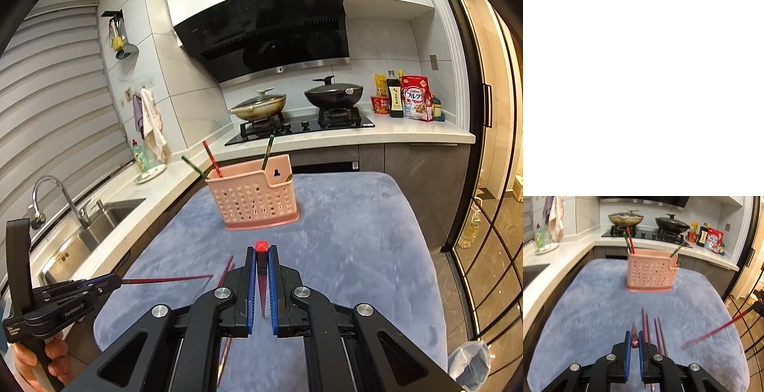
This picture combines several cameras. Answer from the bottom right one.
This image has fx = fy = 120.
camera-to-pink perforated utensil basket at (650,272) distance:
16 in
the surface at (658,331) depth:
13 in
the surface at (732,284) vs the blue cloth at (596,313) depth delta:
27 in
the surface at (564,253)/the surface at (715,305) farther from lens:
the surface at (564,253)
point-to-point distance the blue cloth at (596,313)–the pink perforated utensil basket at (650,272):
9 in
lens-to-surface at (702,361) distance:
10 in
